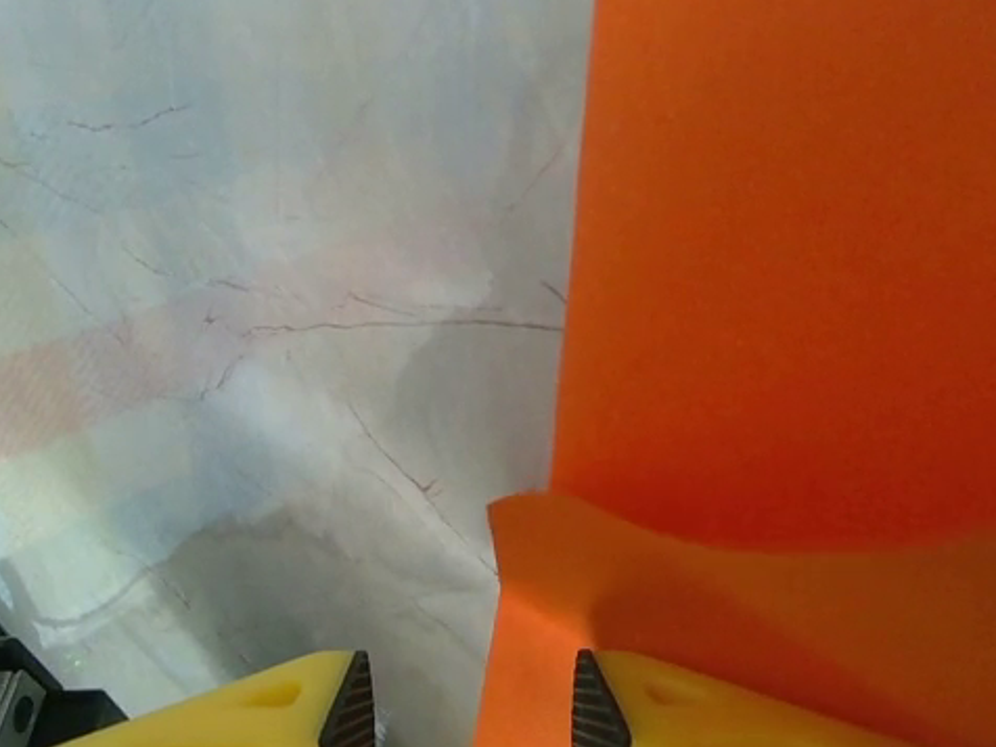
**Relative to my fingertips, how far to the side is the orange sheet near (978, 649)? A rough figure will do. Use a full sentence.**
The lateral move that lines the hand up with the orange sheet near (978, 649) is 4 cm right.

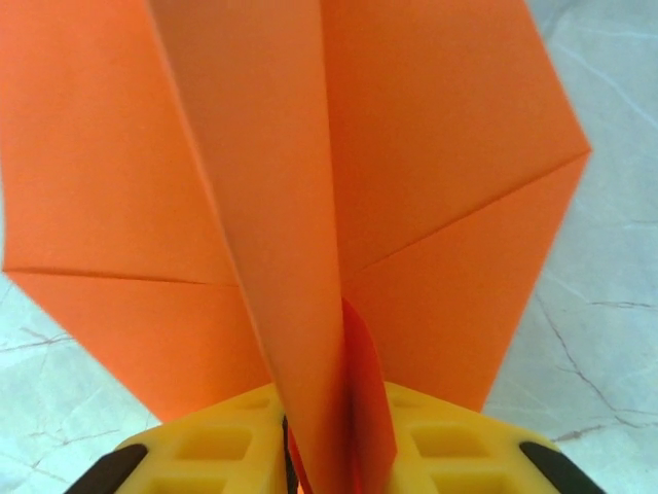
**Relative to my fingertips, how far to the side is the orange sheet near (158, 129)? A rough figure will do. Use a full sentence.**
The lateral move that lines the hand up with the orange sheet near (158, 129) is 4 cm left.

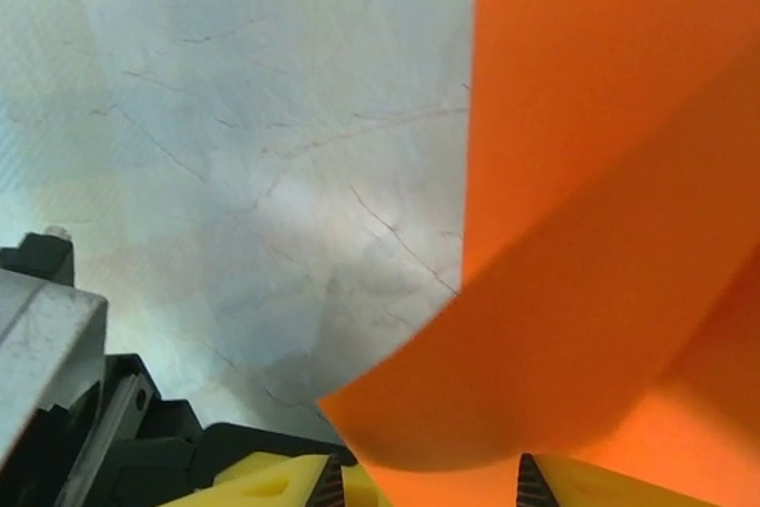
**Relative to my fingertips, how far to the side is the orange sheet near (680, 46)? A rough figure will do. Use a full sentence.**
The lateral move that lines the hand up with the orange sheet near (680, 46) is 4 cm right.

